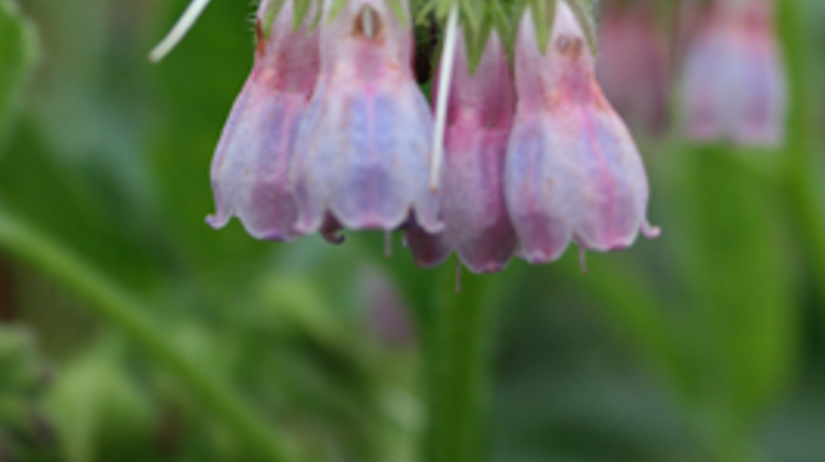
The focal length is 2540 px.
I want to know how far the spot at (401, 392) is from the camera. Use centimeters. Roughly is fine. roughly 24 centimeters
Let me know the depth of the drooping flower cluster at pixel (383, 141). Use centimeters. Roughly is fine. roughly 15 centimeters
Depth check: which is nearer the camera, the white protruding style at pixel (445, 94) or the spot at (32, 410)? the white protruding style at pixel (445, 94)
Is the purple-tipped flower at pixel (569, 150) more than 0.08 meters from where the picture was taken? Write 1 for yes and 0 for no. 1
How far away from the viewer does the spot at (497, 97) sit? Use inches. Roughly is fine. roughly 6 inches
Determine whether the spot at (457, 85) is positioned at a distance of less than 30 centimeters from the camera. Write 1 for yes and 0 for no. 1
